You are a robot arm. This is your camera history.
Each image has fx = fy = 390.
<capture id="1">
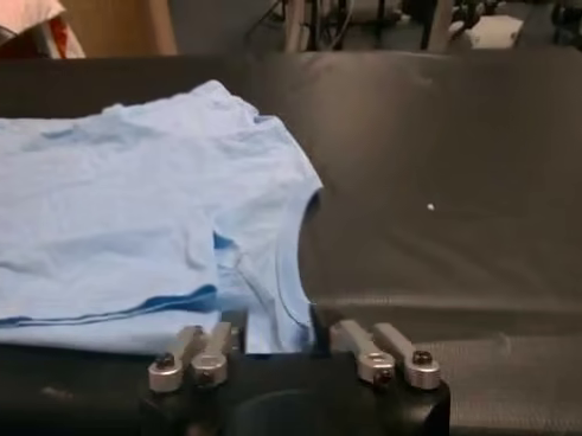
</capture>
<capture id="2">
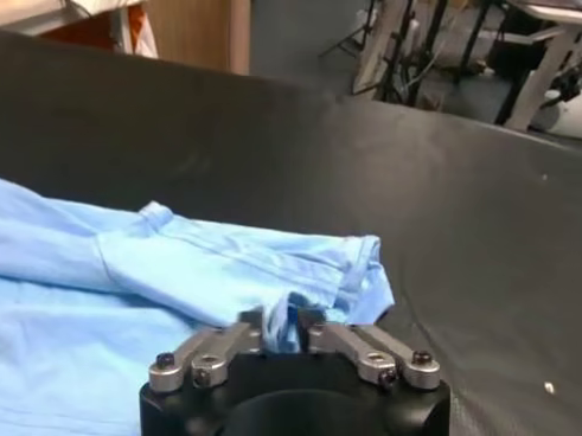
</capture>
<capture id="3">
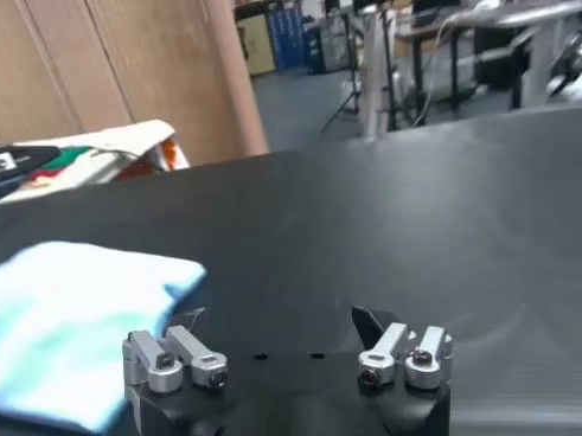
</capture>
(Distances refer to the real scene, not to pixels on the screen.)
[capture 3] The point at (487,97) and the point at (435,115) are 0.50 m apart.
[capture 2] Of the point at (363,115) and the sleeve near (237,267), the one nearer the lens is the sleeve near (237,267).
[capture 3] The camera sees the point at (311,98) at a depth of 4.61 m.
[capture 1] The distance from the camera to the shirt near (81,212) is 0.32 m.
